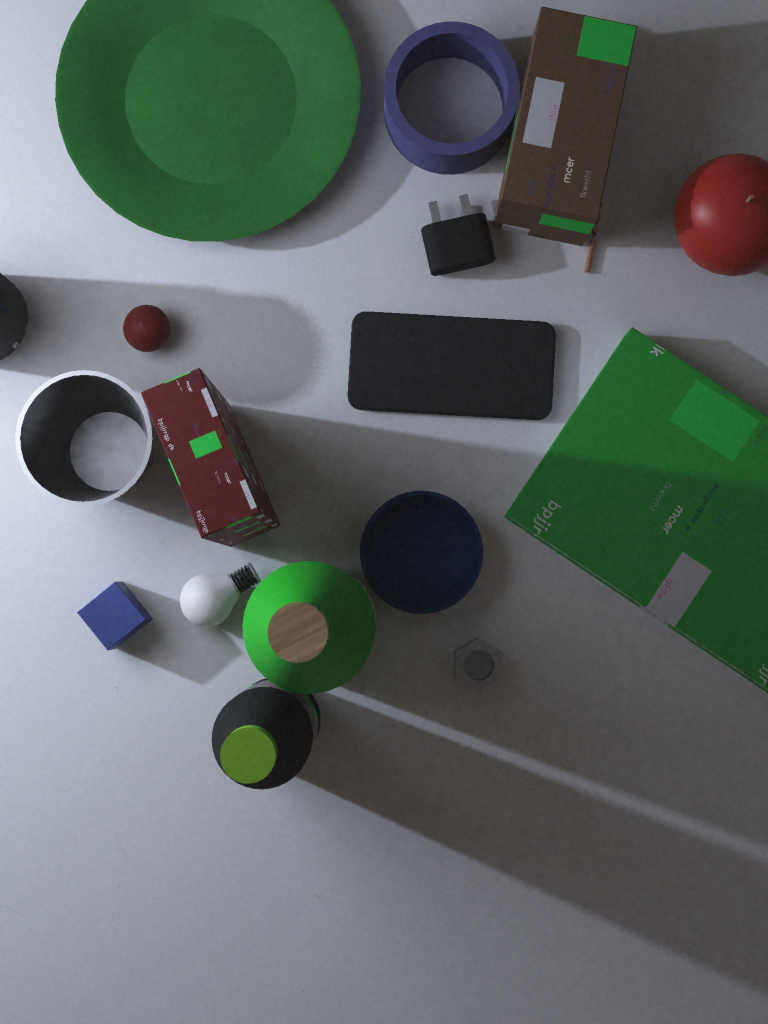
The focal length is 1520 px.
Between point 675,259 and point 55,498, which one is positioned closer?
point 55,498

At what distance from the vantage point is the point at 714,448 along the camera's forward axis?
1037 millimetres

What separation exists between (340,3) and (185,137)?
0.146 m

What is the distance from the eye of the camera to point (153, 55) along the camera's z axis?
1075 mm

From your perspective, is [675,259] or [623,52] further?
[675,259]

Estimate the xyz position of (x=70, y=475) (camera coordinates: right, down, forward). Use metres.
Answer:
(-0.215, -0.025, 1.043)

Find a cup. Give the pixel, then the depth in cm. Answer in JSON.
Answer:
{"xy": [84, 438], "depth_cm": 106.0}

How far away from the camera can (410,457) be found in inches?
41.88

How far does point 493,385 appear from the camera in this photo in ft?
3.472

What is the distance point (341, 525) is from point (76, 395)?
20.1 cm

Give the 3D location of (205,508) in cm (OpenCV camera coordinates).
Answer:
(-10.4, -0.2, 88.6)

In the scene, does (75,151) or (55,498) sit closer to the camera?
(55,498)

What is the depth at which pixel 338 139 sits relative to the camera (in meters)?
1.056

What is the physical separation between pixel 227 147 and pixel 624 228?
0.935ft

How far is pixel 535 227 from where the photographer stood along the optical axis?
3.432ft

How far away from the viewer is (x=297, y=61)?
1.072m

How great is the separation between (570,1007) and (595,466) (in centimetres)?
37.1

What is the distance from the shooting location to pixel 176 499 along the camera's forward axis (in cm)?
106.2
